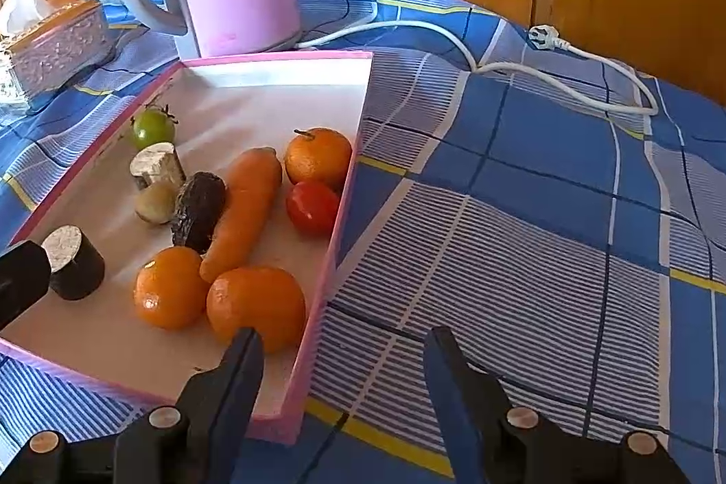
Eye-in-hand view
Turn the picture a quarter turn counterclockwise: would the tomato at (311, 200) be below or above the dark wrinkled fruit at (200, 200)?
above
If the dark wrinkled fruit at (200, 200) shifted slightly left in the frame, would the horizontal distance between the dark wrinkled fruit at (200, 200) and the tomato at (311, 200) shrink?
no
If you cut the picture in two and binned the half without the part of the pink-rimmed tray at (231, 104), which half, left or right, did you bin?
right
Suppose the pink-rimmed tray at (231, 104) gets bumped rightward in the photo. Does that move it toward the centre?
yes
